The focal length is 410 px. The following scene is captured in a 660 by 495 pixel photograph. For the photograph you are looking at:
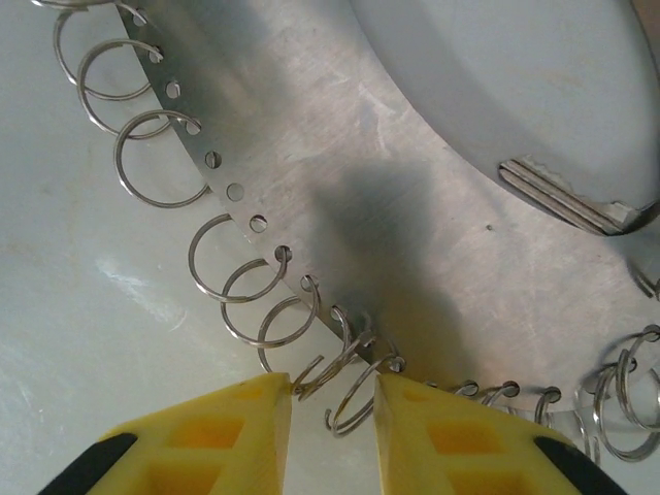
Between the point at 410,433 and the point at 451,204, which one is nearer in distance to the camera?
the point at 410,433

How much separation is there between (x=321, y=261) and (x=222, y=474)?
0.178ft

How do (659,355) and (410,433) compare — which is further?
(659,355)

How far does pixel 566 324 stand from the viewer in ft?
0.320

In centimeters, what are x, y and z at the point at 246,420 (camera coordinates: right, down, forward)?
(-1.4, 3.0, 7.0)

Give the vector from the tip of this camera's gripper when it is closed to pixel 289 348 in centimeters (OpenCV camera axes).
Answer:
(-1.1, -0.7, 1.2)

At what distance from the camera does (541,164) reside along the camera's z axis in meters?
0.096

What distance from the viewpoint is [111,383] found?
111mm

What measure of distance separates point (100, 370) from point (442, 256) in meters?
0.097

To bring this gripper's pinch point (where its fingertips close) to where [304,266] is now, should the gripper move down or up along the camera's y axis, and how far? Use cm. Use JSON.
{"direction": "up", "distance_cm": 2.9}

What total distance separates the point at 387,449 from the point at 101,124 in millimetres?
103

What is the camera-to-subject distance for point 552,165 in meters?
0.096

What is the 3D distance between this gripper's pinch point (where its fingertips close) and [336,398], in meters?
0.013

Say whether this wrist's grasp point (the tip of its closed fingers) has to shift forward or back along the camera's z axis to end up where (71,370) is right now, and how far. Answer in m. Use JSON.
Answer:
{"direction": "forward", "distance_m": 0.017}

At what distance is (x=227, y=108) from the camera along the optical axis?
3.82 inches

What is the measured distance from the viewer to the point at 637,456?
0.099 meters

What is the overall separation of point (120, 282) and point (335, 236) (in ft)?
0.194

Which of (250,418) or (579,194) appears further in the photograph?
(579,194)

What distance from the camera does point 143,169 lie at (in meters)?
0.104

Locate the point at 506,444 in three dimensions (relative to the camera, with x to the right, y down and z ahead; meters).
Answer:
(0.028, 0.031, 0.062)

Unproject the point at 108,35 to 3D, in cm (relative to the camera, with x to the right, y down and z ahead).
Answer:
(-5.6, -5.4, 10.2)

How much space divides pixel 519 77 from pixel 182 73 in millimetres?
80

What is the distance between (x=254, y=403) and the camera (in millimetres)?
75

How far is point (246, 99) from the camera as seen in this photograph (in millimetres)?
97

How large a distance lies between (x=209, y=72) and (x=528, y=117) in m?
0.077
